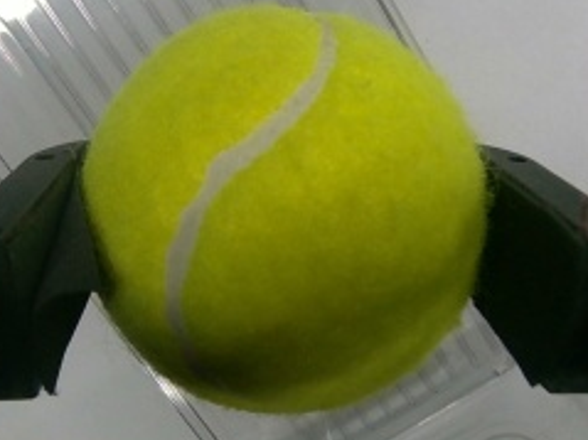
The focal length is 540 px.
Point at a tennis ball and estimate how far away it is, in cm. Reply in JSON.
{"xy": [281, 170], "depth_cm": 6.0}
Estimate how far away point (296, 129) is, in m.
0.061
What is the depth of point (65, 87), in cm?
19.4
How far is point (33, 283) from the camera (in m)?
0.073
